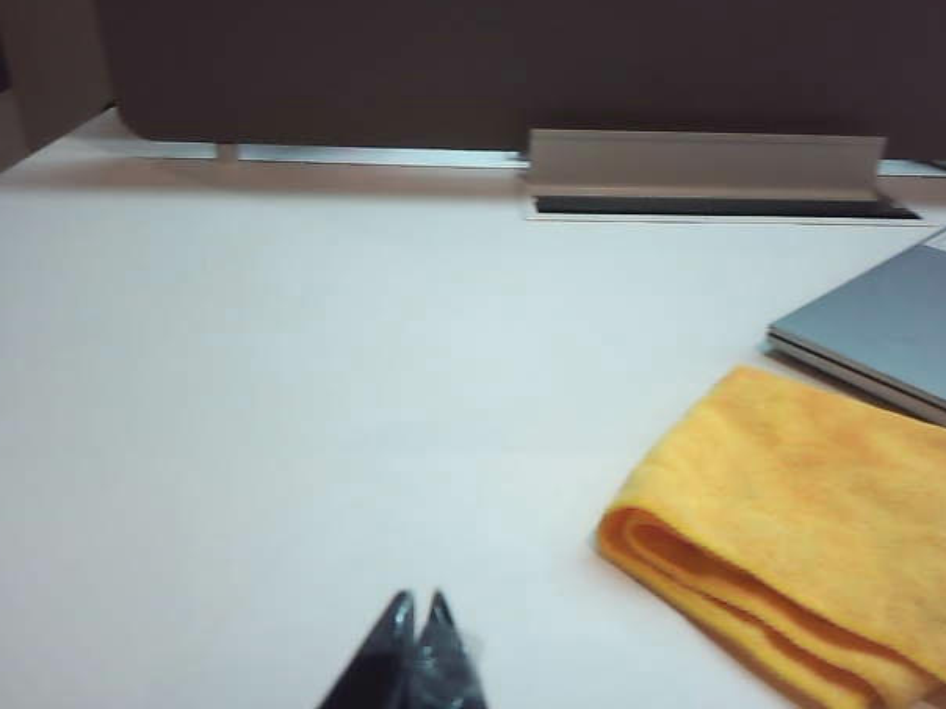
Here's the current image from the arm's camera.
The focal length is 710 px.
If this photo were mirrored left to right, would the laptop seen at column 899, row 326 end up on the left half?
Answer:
yes
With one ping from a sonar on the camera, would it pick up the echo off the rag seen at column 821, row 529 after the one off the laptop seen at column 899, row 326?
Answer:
no
